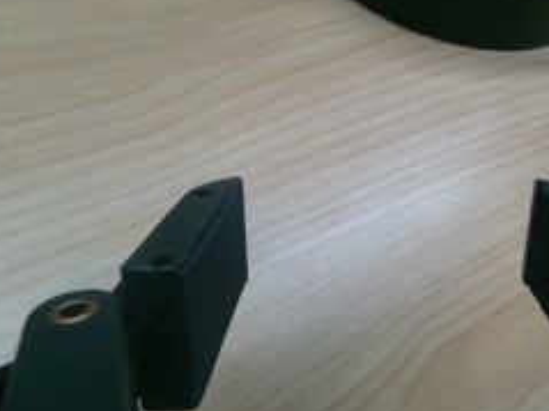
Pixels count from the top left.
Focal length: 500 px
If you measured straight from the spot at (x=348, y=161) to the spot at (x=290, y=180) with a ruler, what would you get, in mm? 21
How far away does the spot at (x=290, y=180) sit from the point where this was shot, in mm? 155
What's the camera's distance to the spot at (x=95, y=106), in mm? 164
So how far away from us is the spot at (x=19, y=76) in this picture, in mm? 169
